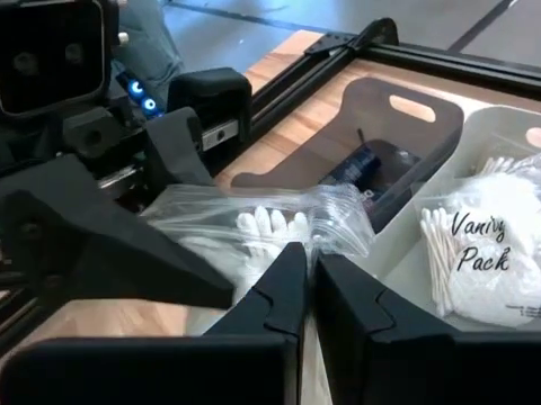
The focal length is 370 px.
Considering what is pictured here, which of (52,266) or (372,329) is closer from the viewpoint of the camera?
(372,329)

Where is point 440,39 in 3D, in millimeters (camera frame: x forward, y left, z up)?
(1983, -937, 898)

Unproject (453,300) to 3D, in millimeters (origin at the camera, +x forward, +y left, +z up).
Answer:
(266, -135, -73)

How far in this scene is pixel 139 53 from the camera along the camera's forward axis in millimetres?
1387

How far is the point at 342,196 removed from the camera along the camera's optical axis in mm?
114

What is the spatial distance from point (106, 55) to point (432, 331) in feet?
0.518

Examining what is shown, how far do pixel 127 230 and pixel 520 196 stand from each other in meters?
0.266

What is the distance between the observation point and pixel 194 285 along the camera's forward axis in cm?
11.9

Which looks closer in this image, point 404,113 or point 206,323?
point 206,323

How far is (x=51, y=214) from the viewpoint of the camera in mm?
121

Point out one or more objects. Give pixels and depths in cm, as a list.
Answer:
- short black tube [366,168]: 38.3 cm
- packet [490,253]: 25.0 cm

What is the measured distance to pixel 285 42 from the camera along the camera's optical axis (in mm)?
694

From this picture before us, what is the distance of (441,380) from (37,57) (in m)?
0.162

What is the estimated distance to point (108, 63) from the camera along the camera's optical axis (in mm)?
158

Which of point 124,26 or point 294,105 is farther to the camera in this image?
point 124,26

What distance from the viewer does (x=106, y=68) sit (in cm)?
15.8

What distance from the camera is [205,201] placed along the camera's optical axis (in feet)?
0.469
